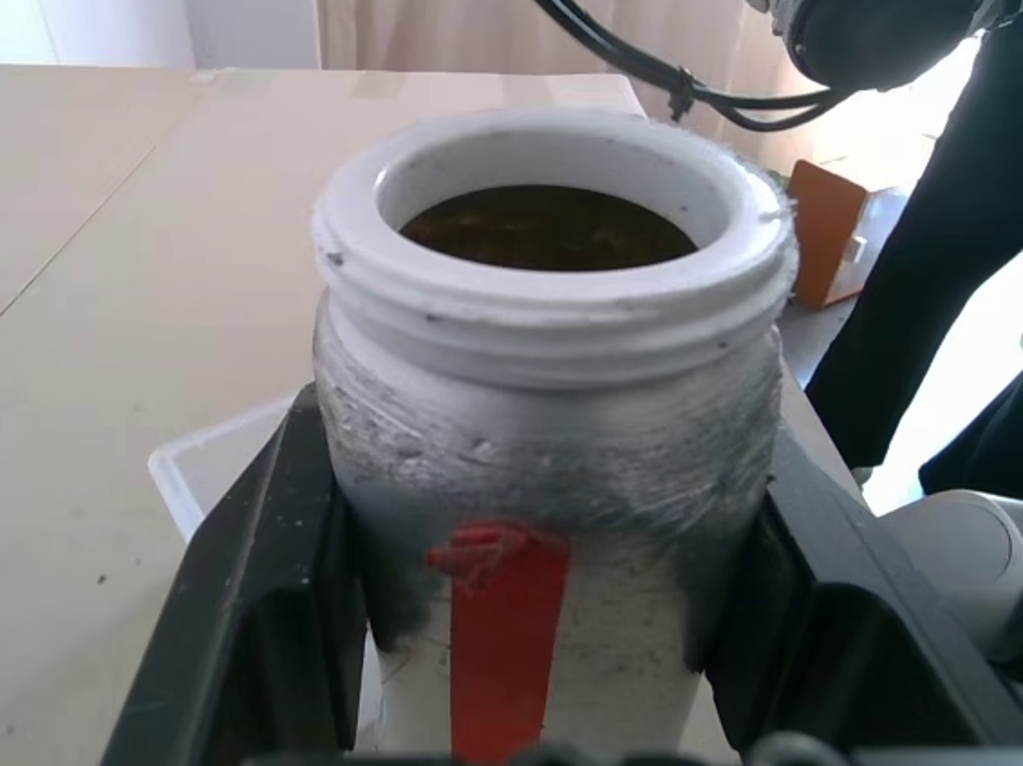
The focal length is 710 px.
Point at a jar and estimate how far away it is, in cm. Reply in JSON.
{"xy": [579, 407], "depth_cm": 5.4}
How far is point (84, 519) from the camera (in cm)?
25.0
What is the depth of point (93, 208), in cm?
45.0
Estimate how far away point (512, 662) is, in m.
0.066
